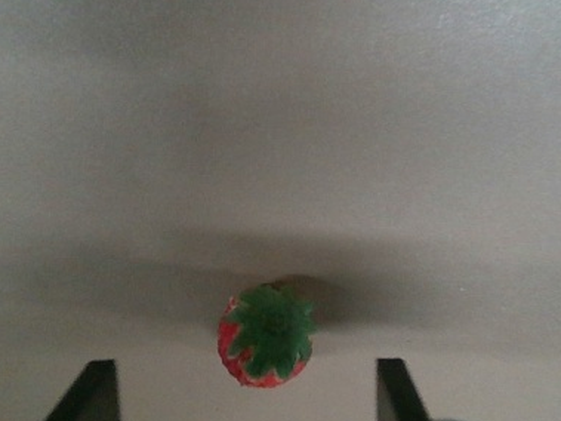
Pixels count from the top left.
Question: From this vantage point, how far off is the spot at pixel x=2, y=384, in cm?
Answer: 22.0 centimeters

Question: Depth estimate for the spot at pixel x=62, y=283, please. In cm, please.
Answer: 20.1 centimeters

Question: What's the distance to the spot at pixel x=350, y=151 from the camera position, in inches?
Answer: 6.9 inches

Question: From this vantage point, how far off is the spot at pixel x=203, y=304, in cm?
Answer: 20.1 centimeters

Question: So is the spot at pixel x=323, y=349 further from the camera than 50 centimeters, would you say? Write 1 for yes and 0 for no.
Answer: 0

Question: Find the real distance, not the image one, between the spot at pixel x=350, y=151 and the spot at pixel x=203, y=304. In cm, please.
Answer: 7.4 centimeters

